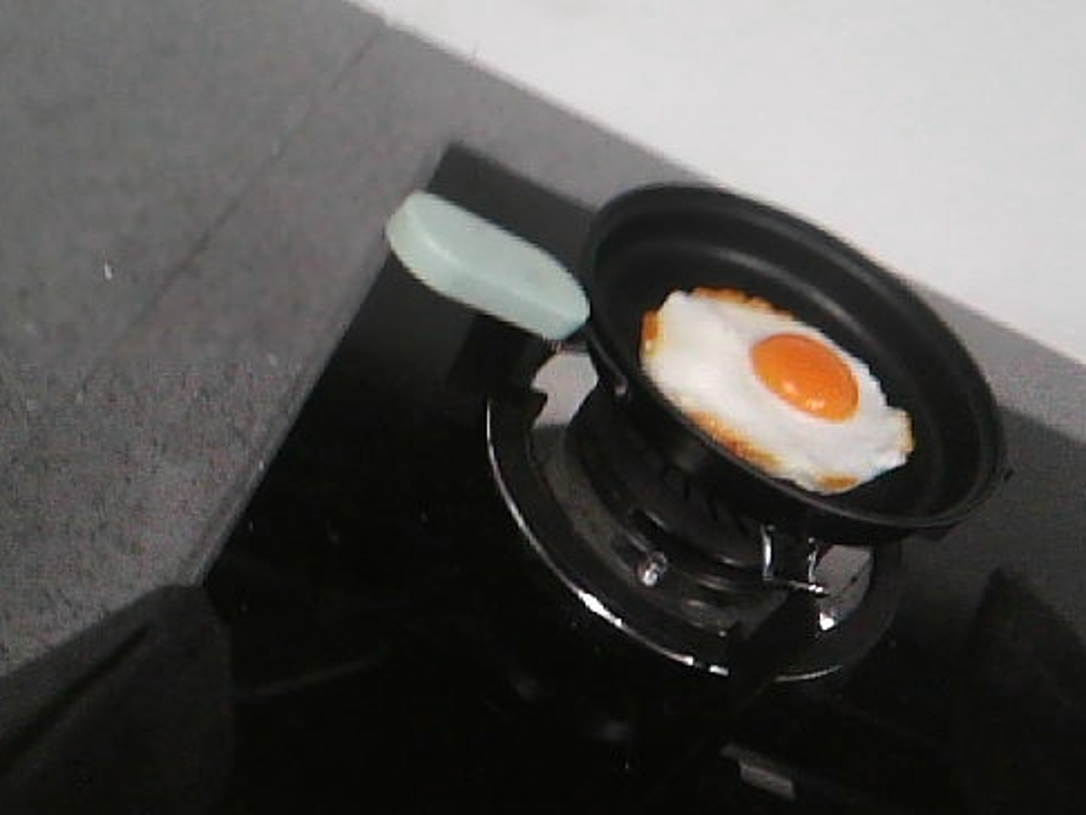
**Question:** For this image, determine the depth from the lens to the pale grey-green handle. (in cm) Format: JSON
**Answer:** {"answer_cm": 28.0}

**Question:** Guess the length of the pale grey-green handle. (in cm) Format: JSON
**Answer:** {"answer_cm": 6.2}

